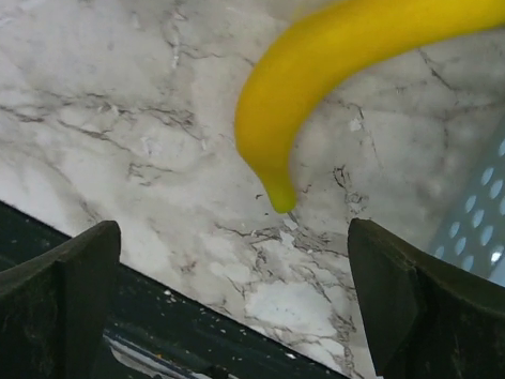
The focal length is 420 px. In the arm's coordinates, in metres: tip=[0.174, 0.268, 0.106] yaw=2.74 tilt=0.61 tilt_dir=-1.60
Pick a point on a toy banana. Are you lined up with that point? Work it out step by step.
Toy banana: at (380, 24)
Spot straight below the gripper: (270, 172)
Error right in the picture ~ 0.046 m
Error up in the picture ~ 0.069 m
Picture right, in the arm's axes = (cos(yaw), sin(yaw)) = (cos(2.74), sin(2.74)) = (-0.920, 0.391)
Picture up, in the arm's axes = (-sin(yaw), cos(yaw)) = (-0.391, -0.920)
Move = error right * picture right + error up * picture up = 0.046 * (-0.920, 0.391) + 0.069 * (-0.391, -0.920) = (-0.069, -0.045) m
New position = tip + move = (0.174, 0.268) + (-0.069, -0.045) = (0.105, 0.223) m
Length of the move = sqrt((-0.069)**2 + (-0.045)**2) = 0.082 m
Lined up (within 0.02 m)? 0.082 >= 0.02, so no
